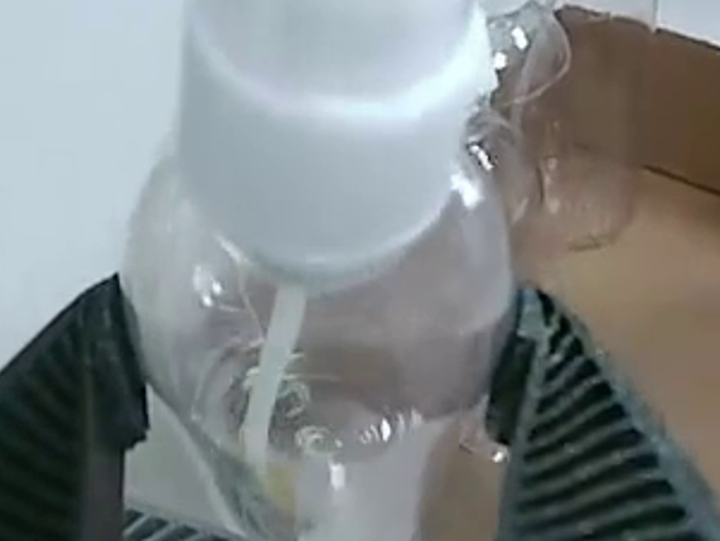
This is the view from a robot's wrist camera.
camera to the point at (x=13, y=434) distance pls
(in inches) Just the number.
4

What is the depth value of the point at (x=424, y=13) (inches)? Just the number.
3

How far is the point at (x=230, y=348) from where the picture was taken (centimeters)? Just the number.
12

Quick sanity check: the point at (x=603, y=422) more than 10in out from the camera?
no

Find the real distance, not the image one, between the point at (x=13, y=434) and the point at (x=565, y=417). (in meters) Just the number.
0.05

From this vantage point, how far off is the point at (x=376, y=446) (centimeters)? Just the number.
13

